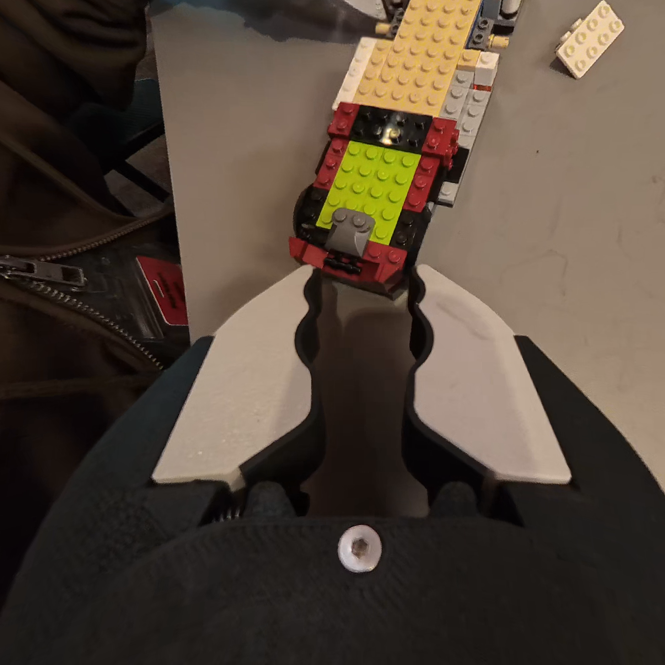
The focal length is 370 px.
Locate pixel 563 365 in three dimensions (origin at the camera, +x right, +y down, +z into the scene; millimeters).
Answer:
(86, 12, 131)

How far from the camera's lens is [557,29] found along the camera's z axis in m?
0.152

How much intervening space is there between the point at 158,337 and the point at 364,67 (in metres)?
0.174

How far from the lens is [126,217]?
0.796ft

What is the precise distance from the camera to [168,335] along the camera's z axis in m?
0.219

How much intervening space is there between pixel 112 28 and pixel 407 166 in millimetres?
238

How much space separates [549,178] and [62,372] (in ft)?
0.756

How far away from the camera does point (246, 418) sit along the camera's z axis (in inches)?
3.01

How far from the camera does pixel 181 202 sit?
210mm

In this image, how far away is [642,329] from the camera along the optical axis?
12.4cm

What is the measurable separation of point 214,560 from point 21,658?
23 mm

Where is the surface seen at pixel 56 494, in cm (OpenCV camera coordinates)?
(-10.7, 6.2, 16.5)

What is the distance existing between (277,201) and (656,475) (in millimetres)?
191

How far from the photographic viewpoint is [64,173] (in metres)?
0.225

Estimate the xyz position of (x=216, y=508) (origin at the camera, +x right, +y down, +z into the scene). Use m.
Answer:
(-0.018, 0.028, 0.066)

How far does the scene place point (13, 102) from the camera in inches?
7.91

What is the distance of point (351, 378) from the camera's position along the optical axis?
159 mm

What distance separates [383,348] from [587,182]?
110mm
